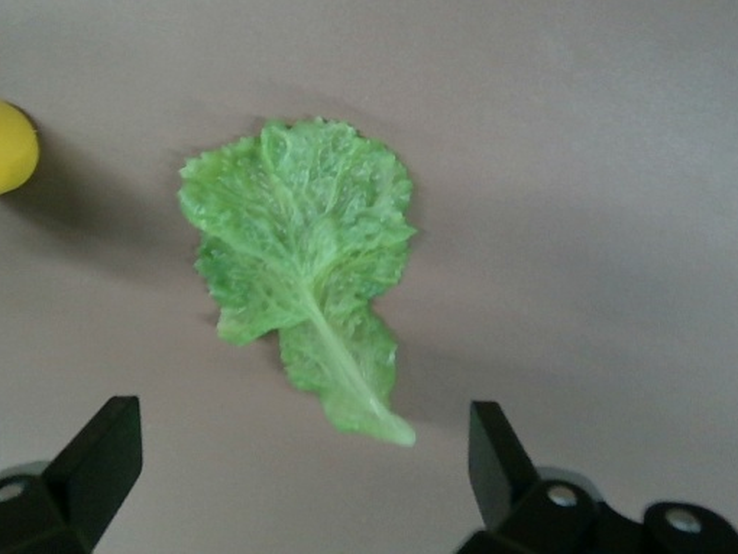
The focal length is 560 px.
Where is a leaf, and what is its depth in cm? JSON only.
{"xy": [295, 207], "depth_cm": 27.3}
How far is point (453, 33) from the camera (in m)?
0.270
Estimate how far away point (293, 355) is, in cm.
28.7
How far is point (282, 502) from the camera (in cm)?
33.3
